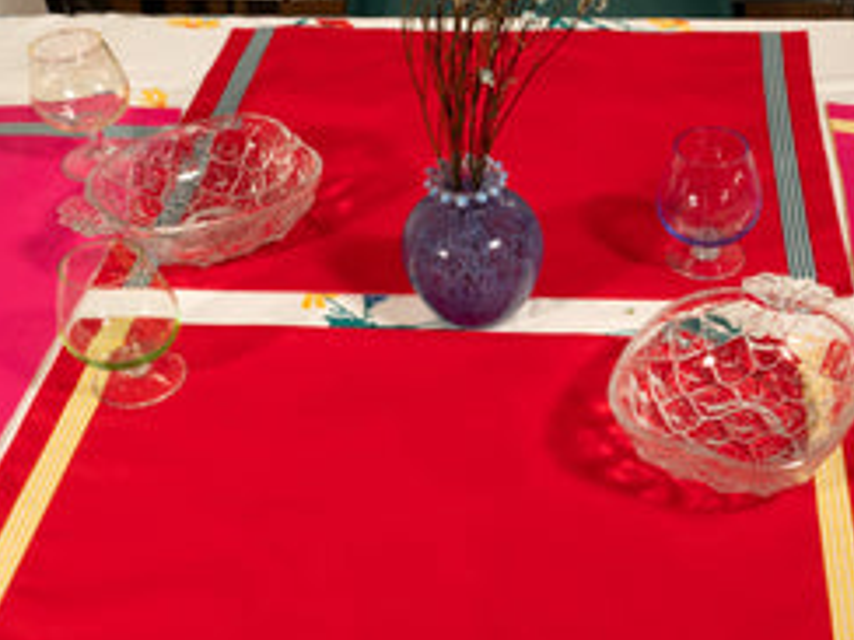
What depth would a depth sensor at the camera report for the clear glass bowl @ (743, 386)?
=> about 0.741m
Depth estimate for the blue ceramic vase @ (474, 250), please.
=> about 0.731m
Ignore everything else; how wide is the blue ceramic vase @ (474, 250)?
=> about 0.084m
